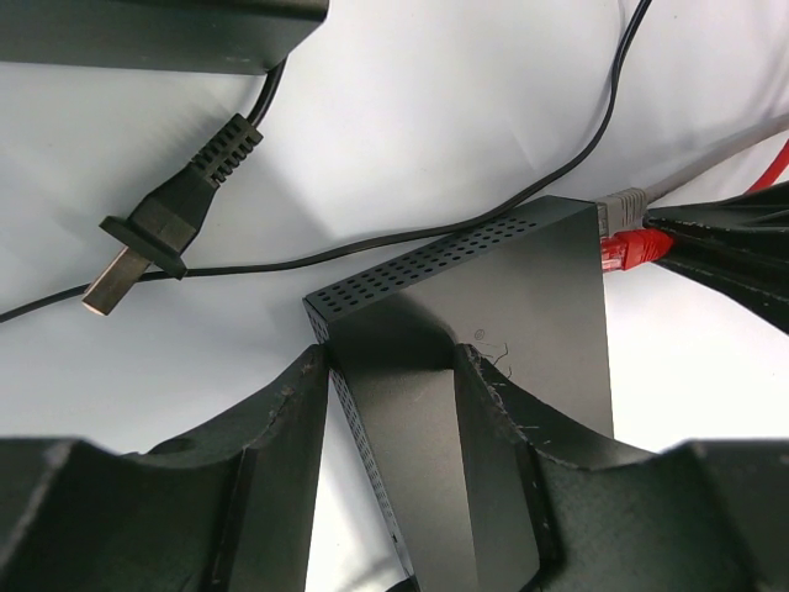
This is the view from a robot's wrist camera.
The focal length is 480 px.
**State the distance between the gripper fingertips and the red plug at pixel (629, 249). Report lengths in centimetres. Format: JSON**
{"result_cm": 10.7}

